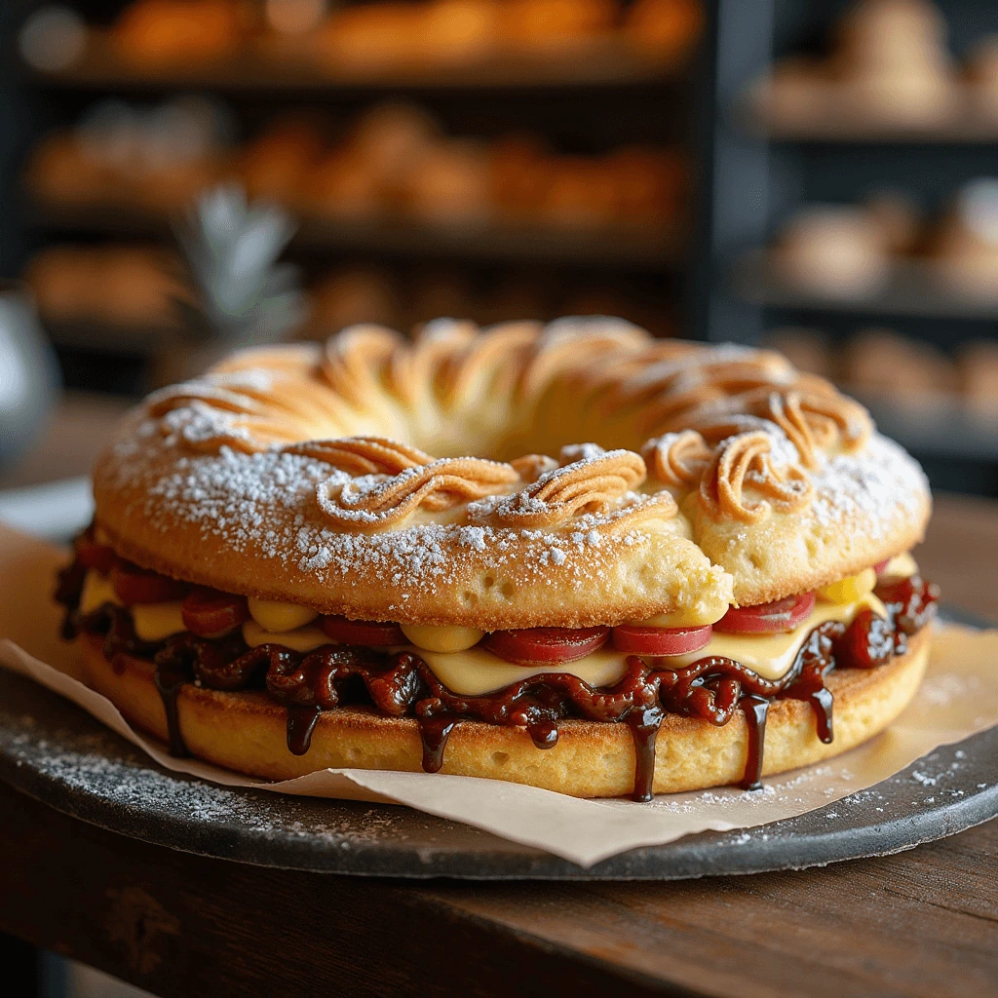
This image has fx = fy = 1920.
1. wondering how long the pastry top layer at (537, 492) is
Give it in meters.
0.224 meters
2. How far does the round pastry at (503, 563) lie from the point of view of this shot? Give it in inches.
18.9 inches
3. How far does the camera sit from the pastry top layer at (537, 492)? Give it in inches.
19.4 inches
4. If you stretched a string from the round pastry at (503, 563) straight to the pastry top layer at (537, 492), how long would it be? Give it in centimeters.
2.4 centimeters
